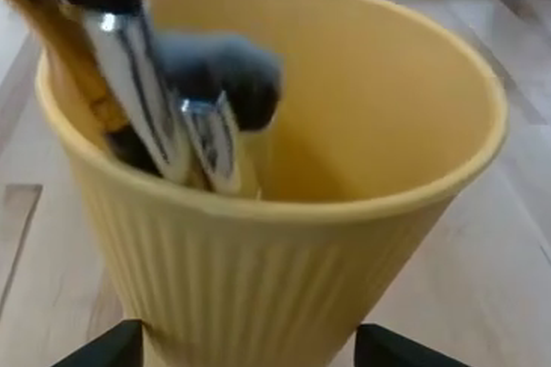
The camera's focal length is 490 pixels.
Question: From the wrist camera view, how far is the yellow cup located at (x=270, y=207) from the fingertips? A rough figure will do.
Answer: 5 cm

